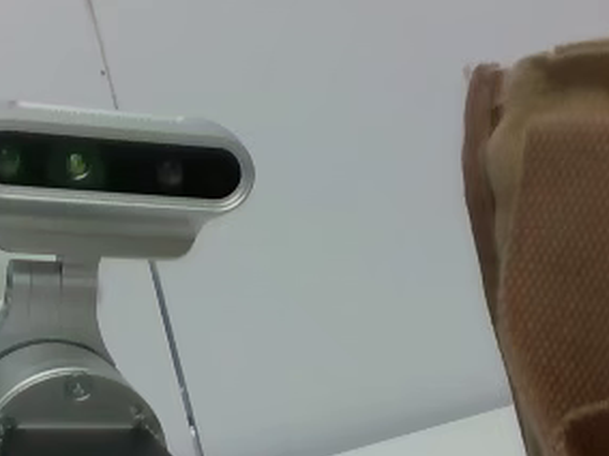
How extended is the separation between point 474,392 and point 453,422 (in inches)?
1.00

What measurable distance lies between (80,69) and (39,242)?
0.446 m

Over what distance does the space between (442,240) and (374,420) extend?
130 mm

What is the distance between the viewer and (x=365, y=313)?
2.861 feet

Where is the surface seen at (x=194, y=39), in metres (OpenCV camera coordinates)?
(-0.070, -0.119, 0.835)

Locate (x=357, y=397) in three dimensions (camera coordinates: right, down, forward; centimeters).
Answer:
(3.6, 11.5, 87.4)

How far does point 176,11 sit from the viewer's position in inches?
32.74

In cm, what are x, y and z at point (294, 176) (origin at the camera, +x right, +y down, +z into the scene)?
(-0.6, -3.4, 85.6)

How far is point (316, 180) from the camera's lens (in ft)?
2.818

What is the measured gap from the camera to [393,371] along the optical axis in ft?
2.884

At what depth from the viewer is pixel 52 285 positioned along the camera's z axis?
423 mm

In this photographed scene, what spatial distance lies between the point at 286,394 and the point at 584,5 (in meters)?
0.327

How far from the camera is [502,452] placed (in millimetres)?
795

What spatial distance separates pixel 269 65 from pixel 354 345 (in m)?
0.194

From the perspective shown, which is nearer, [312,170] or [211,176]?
[211,176]

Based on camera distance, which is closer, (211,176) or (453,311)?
(211,176)

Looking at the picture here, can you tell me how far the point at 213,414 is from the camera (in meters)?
0.851

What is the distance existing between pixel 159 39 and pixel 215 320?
0.183 meters

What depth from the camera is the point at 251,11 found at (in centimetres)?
84.3

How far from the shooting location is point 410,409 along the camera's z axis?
0.884 m
